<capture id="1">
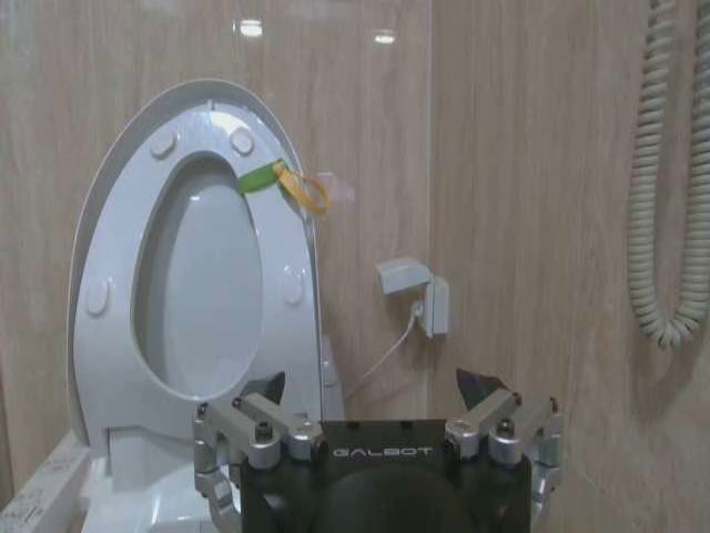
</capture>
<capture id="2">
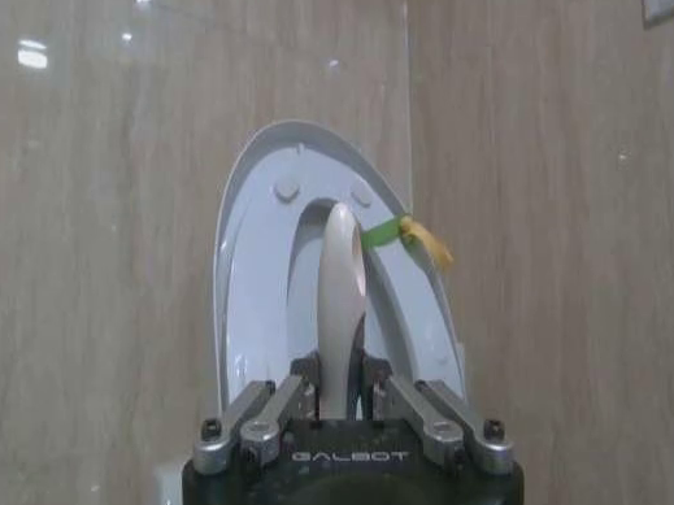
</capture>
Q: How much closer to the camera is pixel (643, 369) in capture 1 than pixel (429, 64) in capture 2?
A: 788 millimetres
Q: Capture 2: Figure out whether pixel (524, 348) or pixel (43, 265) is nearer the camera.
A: Pixel (43, 265)
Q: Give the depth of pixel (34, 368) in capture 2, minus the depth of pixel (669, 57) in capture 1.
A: 374 millimetres
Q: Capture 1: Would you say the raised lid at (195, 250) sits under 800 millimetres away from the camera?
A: Yes
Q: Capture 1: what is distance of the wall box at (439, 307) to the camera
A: 807 millimetres
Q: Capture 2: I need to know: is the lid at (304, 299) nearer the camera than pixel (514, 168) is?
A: Yes
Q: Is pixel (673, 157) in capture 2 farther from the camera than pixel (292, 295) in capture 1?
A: Yes
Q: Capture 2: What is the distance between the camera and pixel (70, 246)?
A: 667 millimetres
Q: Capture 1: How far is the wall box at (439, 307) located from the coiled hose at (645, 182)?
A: 556 millimetres
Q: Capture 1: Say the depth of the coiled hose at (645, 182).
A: 263 millimetres
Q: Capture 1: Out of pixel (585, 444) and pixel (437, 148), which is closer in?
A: Pixel (585, 444)
